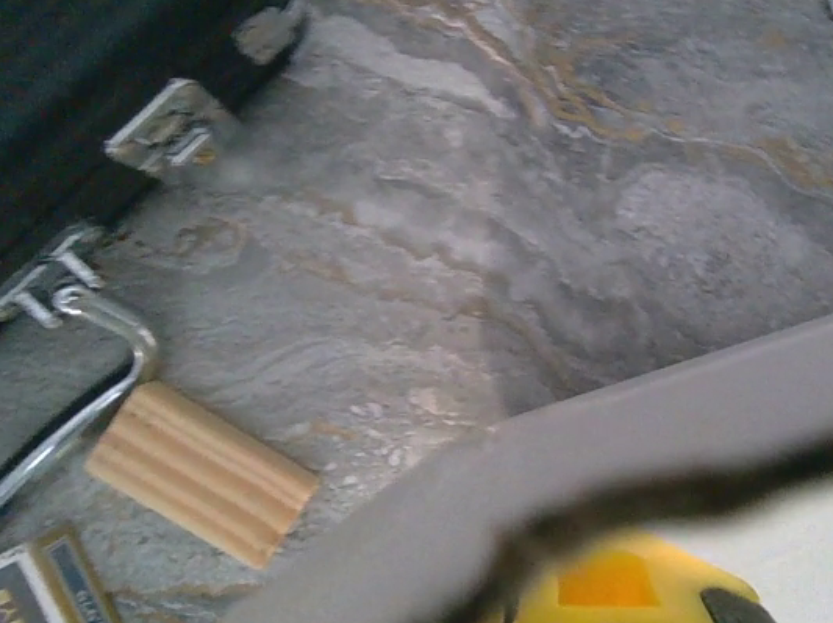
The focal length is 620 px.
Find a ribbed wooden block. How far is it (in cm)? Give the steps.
Pixel: (199, 472)
Edges: (113, 419), (292, 528)
Size in pixels = sqrt((292 - 113)^2 + (528 - 419)^2) = 210 px
Real size ≈ 6.1 cm
Depth = focal length * real size / size in pixels = 620 * 6.1 / 210 = 18.0 cm
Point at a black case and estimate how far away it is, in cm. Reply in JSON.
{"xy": [82, 49], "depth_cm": 12.8}
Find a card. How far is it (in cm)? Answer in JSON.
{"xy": [52, 617], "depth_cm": 17.0}
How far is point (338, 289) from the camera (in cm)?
19.8
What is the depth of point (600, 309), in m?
0.207
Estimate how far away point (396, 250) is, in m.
0.200
